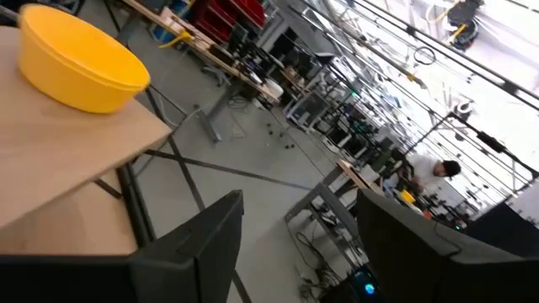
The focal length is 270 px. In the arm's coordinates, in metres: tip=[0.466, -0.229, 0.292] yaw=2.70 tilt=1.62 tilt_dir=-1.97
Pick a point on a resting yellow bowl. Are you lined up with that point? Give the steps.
Resting yellow bowl: at (79, 66)
Where the gripper would land if it went straight down: below the image
Offset right in the image ~ -0.177 m
Offset up in the image ~ 0.159 m
Image right, in the arm's axes = (cos(yaw), sin(yaw)) = (cos(2.70), sin(2.70)) = (-0.904, 0.427)
Image up, in the arm's axes = (-sin(yaw), cos(yaw)) = (-0.427, -0.904)
Move = offset right * image right + offset up * image up = -0.177 * (-0.904, 0.427) + 0.159 * (-0.427, -0.904) = (0.092, -0.219) m
Goal = tip + move = (0.466, -0.229) + (0.092, -0.219) = (0.558, -0.448) m
Length of the move = sqrt(0.092**2 + (-0.219)**2) = 0.238 m
Lined up (within 0.02 m)? 0.238 >= 0.02, so no
